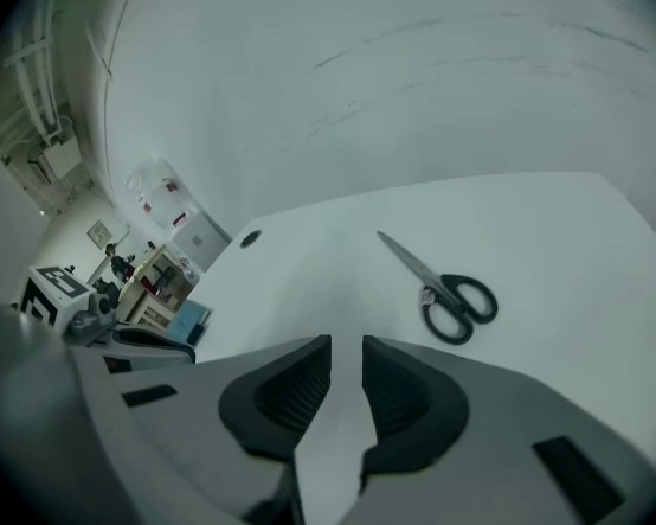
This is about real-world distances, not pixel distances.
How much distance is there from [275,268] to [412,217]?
243 millimetres

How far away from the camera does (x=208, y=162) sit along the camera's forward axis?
0.733 metres

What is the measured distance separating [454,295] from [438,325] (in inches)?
1.19

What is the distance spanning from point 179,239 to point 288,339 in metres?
1.216

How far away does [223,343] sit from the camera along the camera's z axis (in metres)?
0.246

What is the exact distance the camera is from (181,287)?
2.746 m

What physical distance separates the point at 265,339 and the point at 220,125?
798mm

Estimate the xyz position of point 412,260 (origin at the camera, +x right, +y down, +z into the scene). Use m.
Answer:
(0.099, -0.002, 0.196)

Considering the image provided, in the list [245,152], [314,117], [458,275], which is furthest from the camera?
[245,152]

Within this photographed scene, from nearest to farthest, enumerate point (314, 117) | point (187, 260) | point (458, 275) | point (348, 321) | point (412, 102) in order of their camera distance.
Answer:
point (458, 275) → point (348, 321) → point (412, 102) → point (314, 117) → point (187, 260)

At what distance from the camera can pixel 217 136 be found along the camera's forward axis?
1.955 ft

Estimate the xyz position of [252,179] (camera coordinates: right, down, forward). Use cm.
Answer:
(-33.5, -35.7, 71.3)

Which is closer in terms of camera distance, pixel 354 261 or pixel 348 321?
pixel 348 321

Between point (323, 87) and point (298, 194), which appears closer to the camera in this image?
point (323, 87)

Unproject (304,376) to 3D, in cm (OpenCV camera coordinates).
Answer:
(-1.2, 5.4, 7.9)

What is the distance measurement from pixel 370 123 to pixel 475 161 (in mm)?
306

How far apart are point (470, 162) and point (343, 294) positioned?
0.491 meters

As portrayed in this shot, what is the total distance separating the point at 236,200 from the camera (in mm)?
874

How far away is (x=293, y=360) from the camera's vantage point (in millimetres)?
75

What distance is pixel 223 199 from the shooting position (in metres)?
0.913

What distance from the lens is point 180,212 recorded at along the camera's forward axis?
101.3cm

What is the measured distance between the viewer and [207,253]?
114.4 cm

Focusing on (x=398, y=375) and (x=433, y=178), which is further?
(x=433, y=178)
